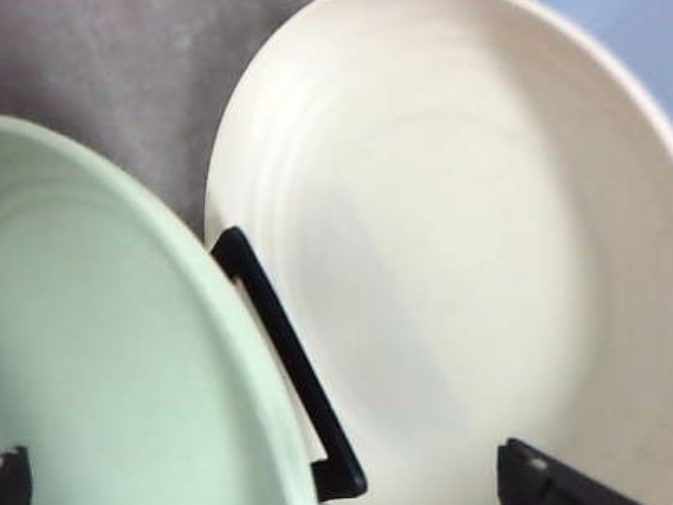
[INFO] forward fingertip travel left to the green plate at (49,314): 11.5 cm.
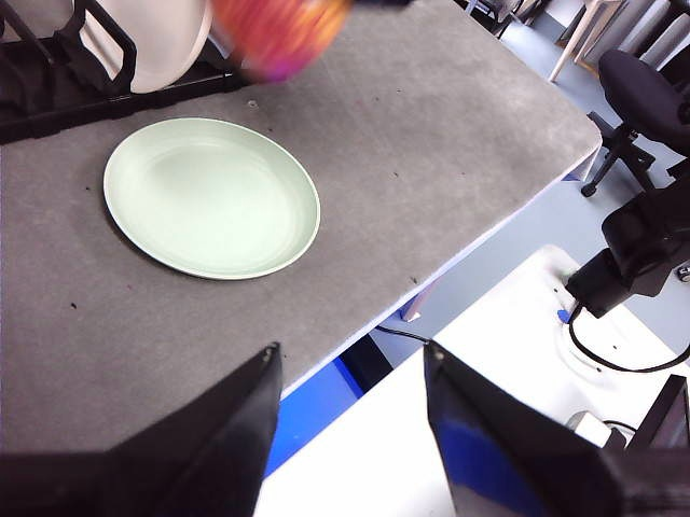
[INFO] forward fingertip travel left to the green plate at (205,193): 36.5 cm.
